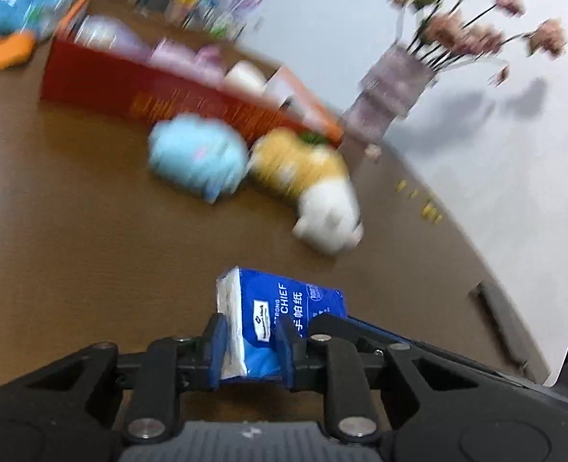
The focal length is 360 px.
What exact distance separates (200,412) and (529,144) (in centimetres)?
84.6

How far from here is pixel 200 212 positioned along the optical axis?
281mm

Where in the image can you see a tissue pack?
(279, 313)

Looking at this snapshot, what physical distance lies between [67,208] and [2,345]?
0.106 meters

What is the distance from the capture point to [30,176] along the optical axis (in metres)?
0.198

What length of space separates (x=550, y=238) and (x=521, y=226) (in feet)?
0.260

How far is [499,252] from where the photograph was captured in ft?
2.348

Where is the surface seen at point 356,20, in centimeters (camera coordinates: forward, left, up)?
(121.5, -29.4, 81.3)

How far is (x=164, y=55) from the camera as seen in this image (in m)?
0.378

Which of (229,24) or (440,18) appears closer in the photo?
(440,18)

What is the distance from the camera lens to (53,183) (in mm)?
209

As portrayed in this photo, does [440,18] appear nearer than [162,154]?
No

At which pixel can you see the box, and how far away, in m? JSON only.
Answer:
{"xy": [158, 90], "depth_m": 0.298}

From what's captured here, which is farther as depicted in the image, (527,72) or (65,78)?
(527,72)

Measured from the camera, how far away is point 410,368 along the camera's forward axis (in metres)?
0.084

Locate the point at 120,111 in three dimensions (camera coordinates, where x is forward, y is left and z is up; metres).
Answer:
(0.300, 0.151, 0.113)

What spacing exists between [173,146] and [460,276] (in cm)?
49.6

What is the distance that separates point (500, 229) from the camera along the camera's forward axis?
0.719 meters

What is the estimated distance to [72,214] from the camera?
0.664 ft
